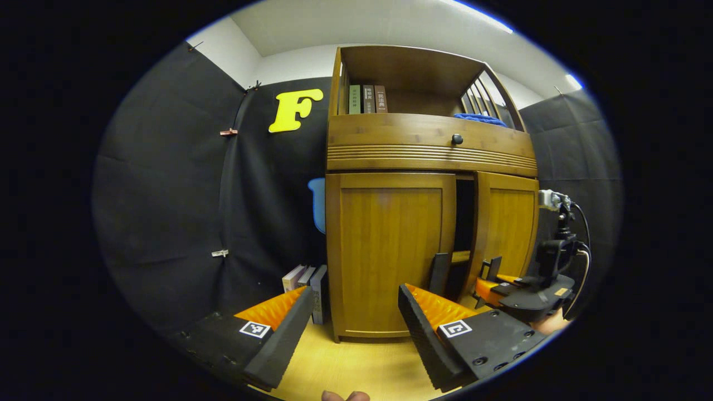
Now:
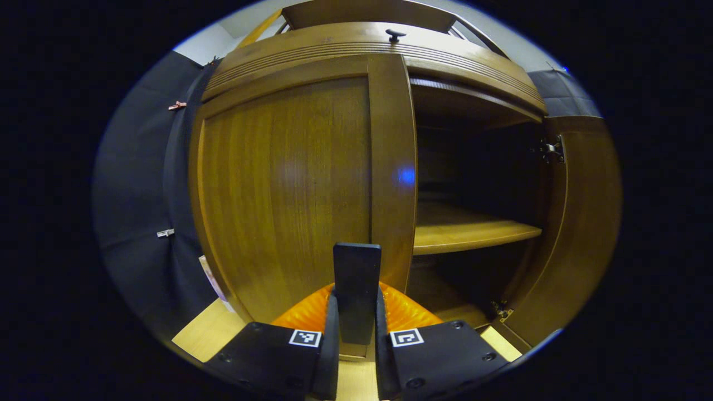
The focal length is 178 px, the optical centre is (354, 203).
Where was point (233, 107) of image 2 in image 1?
[366, 187]
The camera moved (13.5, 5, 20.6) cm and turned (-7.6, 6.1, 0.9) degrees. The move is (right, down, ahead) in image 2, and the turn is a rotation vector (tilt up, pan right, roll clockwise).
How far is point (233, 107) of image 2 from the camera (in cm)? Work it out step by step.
Same point in image 1: (366, 187)
Lens distortion: too large to triangulate
Depth ≈ 15.1 cm
